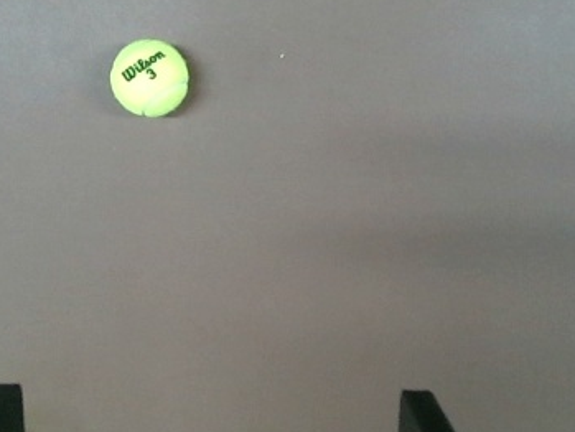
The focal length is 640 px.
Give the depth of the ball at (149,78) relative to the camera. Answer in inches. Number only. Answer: 21.2
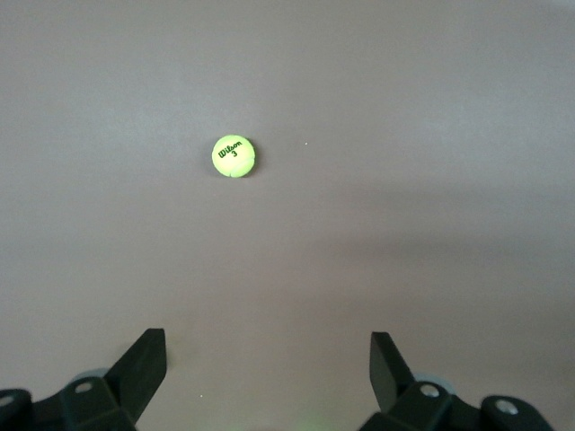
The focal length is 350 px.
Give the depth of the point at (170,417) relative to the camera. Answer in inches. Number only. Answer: 27.6
